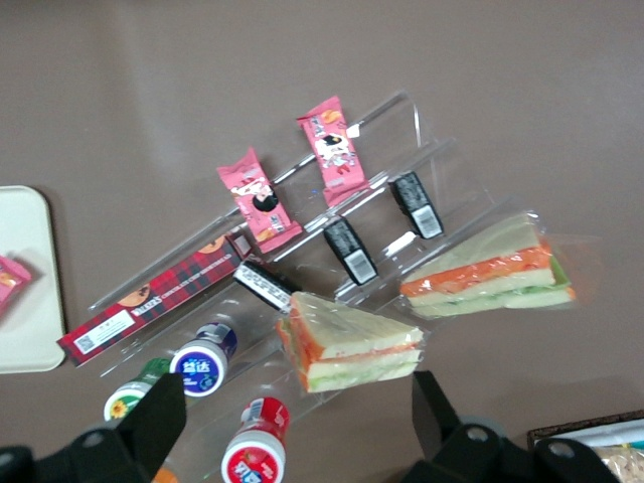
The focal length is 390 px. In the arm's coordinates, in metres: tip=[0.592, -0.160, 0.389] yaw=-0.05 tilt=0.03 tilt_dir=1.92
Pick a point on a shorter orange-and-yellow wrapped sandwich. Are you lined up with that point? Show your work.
Shorter orange-and-yellow wrapped sandwich: at (349, 340)
Spot straight below the gripper: (323, 251)
Gap right in the picture ≈ 0.026 m
Gap up in the picture ≈ -0.048 m
Picture right, in the arm's axes = (cos(yaw), sin(yaw)) = (cos(-0.05), sin(-0.05)) = (0.999, -0.050)
Picture up, in the arm's axes = (-sin(yaw), cos(yaw)) = (0.050, 0.999)
Move = gap right × picture right + gap up × picture up = 0.026 × (0.999, -0.050) + (-0.048) × (0.050, 0.999) = (0.024, -0.049) m
Goal = tip + move = (0.592, -0.160) + (0.024, -0.049) = (0.616, -0.209) m
Length of the move = √(0.024² + (-0.049)²) = 0.055 m
Lined up (within 0.02 m)? 0.055 ≥ 0.02, so no
